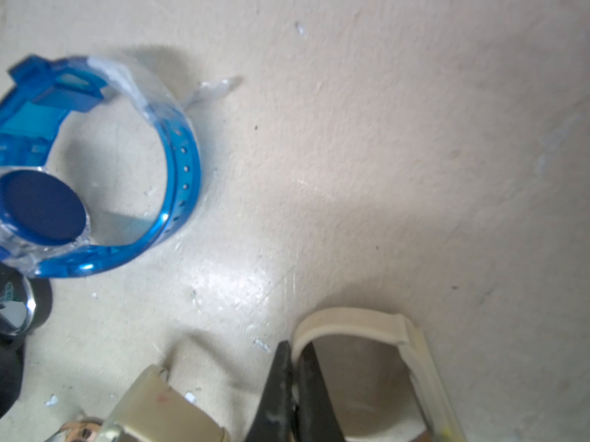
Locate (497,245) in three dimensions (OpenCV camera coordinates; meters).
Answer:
(0.070, 0.008, 0.087)

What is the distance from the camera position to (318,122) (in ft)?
0.302

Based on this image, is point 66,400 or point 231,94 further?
point 66,400

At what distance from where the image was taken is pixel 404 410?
98 mm

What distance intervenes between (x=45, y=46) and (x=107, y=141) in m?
0.049

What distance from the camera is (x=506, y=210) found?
85mm

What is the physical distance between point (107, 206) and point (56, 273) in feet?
0.107

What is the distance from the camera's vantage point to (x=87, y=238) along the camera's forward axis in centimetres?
10.8

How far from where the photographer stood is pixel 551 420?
0.091m

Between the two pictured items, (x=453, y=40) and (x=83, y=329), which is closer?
(x=453, y=40)

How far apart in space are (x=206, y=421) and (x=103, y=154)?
0.373ft

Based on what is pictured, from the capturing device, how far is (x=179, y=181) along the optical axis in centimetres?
8.7

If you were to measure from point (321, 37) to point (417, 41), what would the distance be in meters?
0.033

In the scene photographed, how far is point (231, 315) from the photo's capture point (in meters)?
0.108

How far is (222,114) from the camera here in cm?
9.8

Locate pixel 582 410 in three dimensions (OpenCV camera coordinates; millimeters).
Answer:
(101, 63, 89)

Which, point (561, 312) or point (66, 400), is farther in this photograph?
point (66, 400)

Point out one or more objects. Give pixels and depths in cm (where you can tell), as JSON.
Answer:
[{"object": "blue watch", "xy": [176, 164], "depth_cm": 8.5}, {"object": "cream watch", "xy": [364, 323]}]
